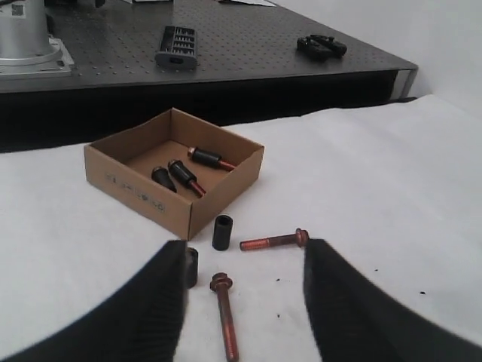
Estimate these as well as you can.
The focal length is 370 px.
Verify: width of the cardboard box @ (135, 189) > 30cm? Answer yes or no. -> No
